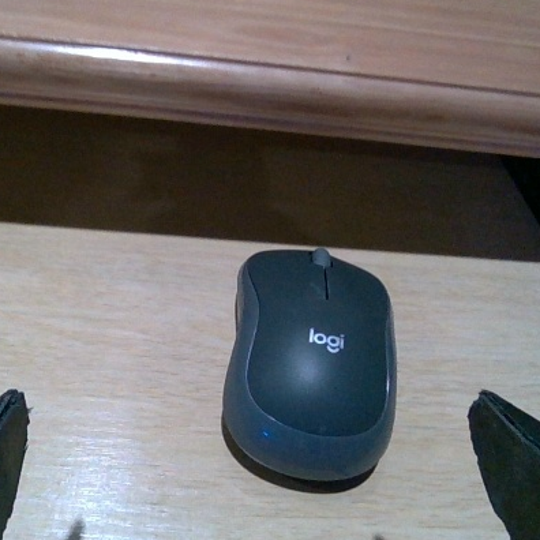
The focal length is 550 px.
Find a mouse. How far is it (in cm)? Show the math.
Pixel: (310, 389)
Endpoints: (232, 354), (396, 374)
Size in the image = √((396 - 232)² + (374 - 354)²) = 165 px
Real size ≈ 5.2 cm
Distance from the camera = focal length · real size / size in the image = 550 · 5.2 / 165 = 17.3 cm
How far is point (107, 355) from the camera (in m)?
0.197
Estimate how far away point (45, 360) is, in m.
0.193
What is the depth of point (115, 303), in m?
0.214
